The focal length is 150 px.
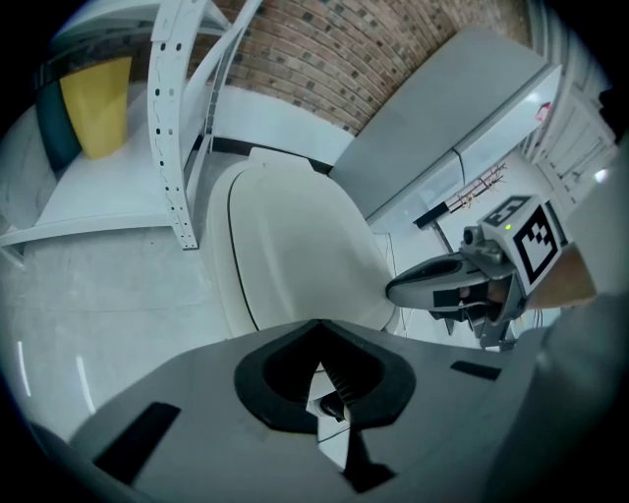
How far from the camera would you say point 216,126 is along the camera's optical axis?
535 millimetres

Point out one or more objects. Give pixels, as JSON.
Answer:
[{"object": "brick wall", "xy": [373, 49]}, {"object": "yellow panel", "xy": [97, 103]}]

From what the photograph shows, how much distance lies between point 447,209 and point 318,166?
1911 mm

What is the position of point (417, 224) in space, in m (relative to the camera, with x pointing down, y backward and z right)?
(-0.373, -1.891, 1.413)

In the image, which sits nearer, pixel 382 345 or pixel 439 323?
pixel 382 345

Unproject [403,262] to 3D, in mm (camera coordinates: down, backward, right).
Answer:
(105, -1147, 711)

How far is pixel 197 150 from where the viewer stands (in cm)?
56.4

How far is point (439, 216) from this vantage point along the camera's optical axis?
1766mm

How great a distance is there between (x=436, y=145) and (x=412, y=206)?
37.6 centimetres

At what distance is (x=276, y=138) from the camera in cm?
73.6

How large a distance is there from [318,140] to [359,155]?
0.925 feet

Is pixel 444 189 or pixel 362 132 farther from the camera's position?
pixel 362 132

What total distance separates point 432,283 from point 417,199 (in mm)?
816

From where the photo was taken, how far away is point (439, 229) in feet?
9.043

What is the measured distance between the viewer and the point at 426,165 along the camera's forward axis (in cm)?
55.4

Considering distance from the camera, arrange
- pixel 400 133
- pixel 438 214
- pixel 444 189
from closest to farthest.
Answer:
pixel 400 133 → pixel 444 189 → pixel 438 214

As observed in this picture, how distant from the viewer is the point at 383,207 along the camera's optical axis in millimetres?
769

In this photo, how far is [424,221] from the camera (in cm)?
194.1
